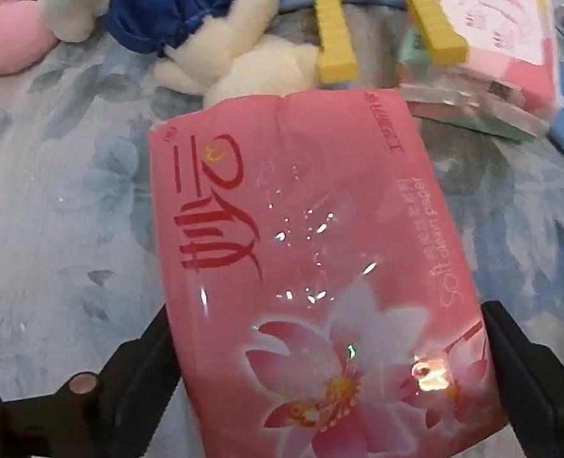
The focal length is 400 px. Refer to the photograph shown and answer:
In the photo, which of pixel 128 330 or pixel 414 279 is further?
pixel 128 330

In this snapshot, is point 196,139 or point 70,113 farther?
point 70,113

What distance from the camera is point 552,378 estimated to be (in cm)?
6.8

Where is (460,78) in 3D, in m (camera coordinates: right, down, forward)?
(0.069, -0.059, 0.136)

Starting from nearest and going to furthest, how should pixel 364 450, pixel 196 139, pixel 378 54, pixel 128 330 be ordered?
pixel 364 450 → pixel 196 139 → pixel 128 330 → pixel 378 54

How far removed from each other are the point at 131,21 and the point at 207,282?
0.112 meters

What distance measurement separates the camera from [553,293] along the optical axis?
14.3 centimetres

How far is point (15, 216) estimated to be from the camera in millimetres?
175

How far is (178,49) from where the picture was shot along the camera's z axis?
13.9 cm

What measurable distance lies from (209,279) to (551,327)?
0.470 ft

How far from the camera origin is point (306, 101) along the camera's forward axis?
0.109 m

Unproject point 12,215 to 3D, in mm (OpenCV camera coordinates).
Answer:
(-145, -4, 175)

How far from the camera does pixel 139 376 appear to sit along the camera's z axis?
0.081 m

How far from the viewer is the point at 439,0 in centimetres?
14.1

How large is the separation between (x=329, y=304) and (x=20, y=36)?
244 millimetres

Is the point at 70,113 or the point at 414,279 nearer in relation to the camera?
the point at 414,279

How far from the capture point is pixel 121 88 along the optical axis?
194 mm

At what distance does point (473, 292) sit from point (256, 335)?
2.18 inches

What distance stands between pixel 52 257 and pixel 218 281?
120mm

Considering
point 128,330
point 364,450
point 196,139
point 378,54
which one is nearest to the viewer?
point 364,450

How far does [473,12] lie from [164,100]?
0.505 ft

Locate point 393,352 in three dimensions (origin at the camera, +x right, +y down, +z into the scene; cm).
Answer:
(2.5, 2.9, 8.7)

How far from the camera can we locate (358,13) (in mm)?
199
